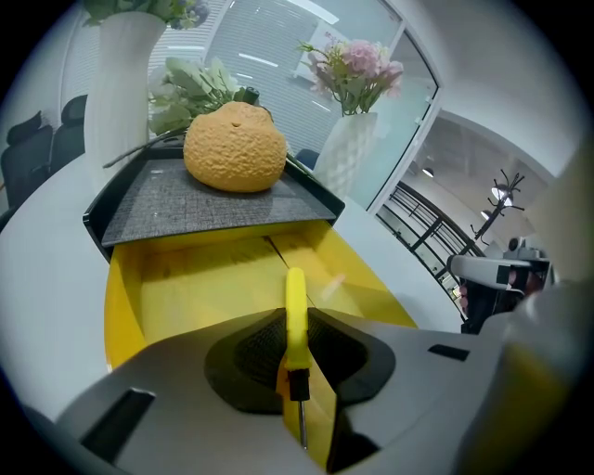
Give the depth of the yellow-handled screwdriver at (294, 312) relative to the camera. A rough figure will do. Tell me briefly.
About 4 in.
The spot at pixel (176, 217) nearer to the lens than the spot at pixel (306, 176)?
Yes.
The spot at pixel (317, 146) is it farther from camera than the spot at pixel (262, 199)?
Yes.
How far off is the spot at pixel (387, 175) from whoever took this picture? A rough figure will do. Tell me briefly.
Maybe 59 in.
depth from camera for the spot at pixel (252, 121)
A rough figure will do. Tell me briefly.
Somewhere near 3 in.
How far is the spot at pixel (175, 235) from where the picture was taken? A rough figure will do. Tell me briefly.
Looks like 3 in.
